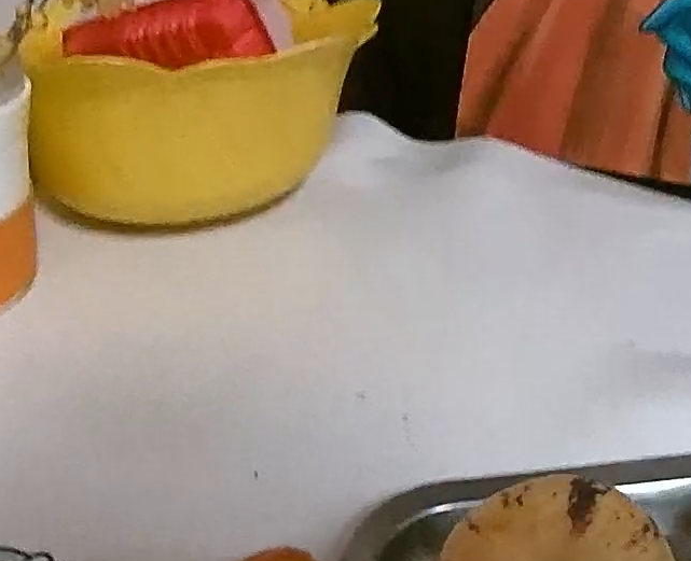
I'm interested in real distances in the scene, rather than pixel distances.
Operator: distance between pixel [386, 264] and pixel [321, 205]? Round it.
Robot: The distance is about 7 centimeters.
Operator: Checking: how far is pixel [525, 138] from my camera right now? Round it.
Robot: Maybe 75 centimeters.
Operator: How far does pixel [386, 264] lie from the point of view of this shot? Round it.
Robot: It's 38 centimeters away.
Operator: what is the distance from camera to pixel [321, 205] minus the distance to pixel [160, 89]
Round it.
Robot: Around 11 centimeters, I think.
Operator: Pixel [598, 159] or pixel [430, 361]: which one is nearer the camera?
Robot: Pixel [430, 361] sits closer.
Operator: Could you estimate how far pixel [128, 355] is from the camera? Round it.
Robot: It's about 31 centimeters away.
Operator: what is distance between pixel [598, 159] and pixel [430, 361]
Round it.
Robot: 51 centimeters
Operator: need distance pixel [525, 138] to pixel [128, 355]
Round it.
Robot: Estimated: 53 centimeters.
